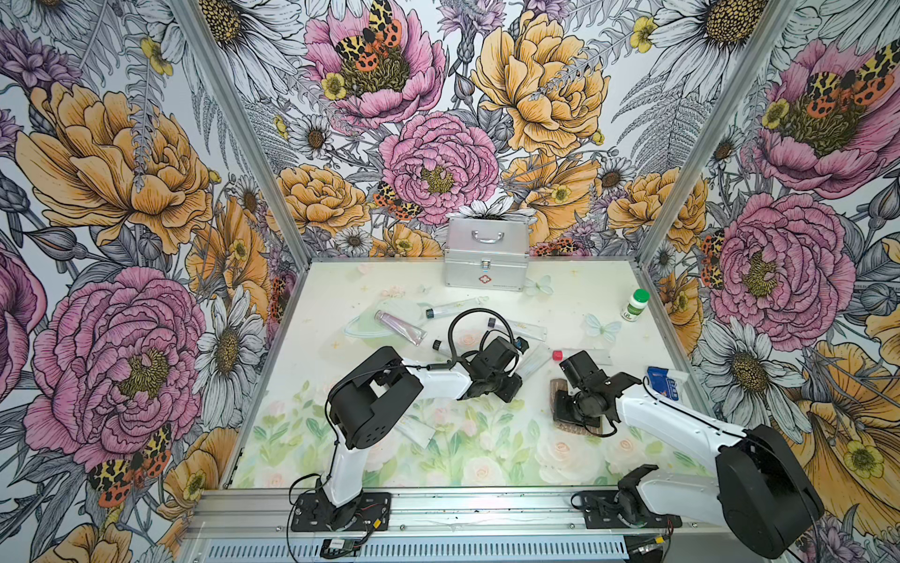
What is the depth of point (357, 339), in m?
1.034
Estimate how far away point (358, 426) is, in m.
0.494
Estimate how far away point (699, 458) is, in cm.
49.0
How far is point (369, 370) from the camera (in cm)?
53.6
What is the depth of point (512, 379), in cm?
84.0
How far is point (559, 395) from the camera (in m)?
0.800
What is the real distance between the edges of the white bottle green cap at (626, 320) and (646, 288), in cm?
10.8
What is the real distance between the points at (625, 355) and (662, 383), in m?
0.114
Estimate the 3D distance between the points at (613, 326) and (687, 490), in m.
0.562
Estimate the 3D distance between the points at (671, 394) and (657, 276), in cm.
47.0
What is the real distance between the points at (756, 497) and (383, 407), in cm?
46.9
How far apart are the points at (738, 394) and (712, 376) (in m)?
0.096
